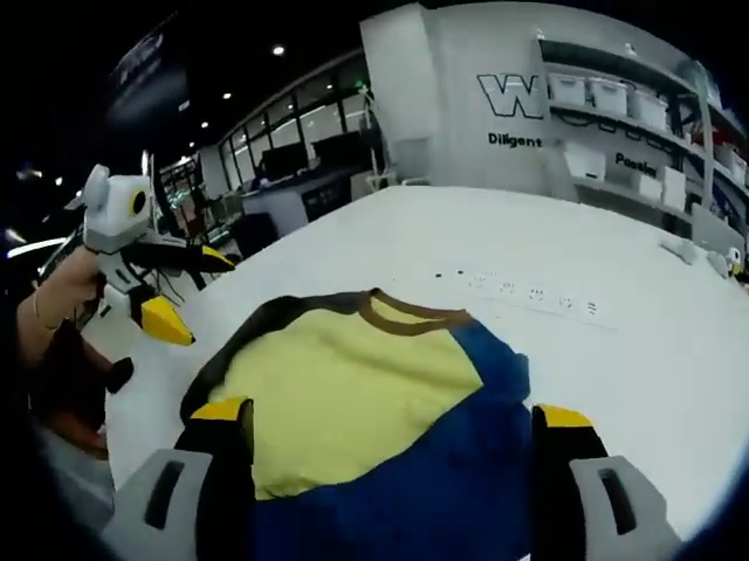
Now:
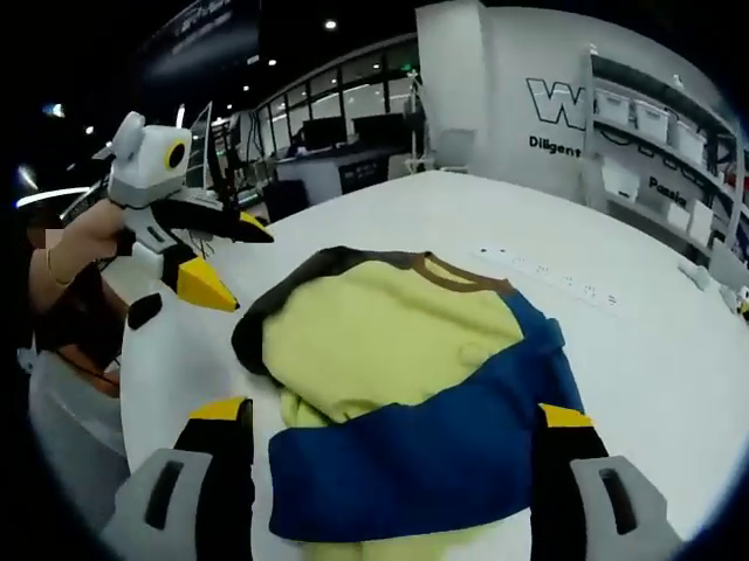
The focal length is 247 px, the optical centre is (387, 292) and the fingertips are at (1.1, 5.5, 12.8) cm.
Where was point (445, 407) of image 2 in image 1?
[391, 477]
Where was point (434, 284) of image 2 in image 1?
[380, 329]
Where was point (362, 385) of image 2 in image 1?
[305, 458]
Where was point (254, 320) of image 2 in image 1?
[201, 392]
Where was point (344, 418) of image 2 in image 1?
[294, 493]
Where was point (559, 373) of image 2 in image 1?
[520, 429]
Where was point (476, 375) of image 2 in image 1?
[425, 438]
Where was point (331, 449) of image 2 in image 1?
[282, 524]
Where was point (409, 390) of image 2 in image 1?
[349, 464]
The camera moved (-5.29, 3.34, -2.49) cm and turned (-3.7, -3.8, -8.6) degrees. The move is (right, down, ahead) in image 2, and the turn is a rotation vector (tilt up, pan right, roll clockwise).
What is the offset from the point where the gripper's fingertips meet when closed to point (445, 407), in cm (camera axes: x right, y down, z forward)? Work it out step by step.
In image 1: (391, 477)
Lens distortion: too large to triangulate
Depth by eye ≈ 16.5 cm
Right of the camera ≈ 4.2 cm
Down from the camera ≈ 8.5 cm
Offset = (right, down, depth) - fingertips = (4.2, 8.5, 16.5) - (1.1, 5.5, 12.8) = (3.1, 3.0, 3.7) cm
Would closing now pinch that exact spot? no
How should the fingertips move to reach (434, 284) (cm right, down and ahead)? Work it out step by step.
In image 1: (380, 329)
Lens distortion: small
Corrected for the turn = (380, 329) rotated by (3.7, 3.8, 8.6) degrees = (392, 313)
Shift in x = 392 - 434 = -42 px
Pixels from centre = 392 - 387 = 5 px
Depth = (focal length · move right - pixels from centre · move ahead) / shift = (247 · (-5.29) - 5 · (-2.49)) / (-42) = (-1306.63 - (-12.45)) / (-42) = -1294.18 / (-42) = 30.8 cm
Right of the camera = (x - centre x) · depth / focal length = (434 - 387) · 30.8 / 247 = 5.9 cm
Down from the camera = (y - centre y) · depth / focal length = (284 - 292) · 30.8 / 247 = -1.0 cm
Offset = (right, down, depth) - fingertips = (5.9, -1.0, 30.8) - (1.1, 5.5, 12.8) = (4.8, -6.5, 18.0) cm
Would closing now pinch that exact spot? no
